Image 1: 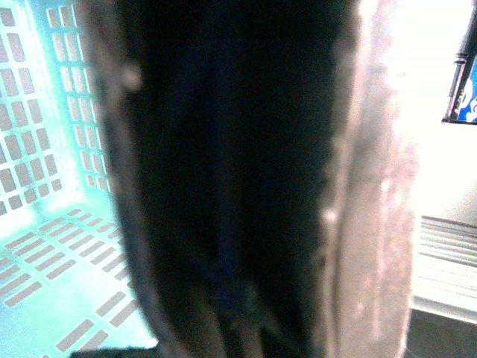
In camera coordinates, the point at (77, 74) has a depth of 0.214 m.
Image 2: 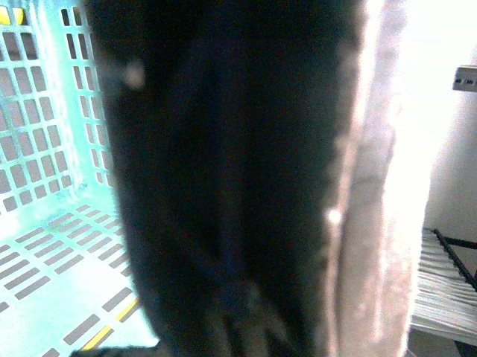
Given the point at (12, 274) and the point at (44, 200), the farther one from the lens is the point at (44, 200).
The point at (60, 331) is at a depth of 0.197 m.
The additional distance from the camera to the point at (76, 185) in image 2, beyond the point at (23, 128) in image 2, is 0.051 m.
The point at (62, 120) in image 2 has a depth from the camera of 0.285 m.
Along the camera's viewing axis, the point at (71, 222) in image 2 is 0.292 m out.
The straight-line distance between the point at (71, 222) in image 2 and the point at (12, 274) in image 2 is 0.070 m.
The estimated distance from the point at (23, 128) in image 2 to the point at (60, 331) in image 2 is 0.175 m.
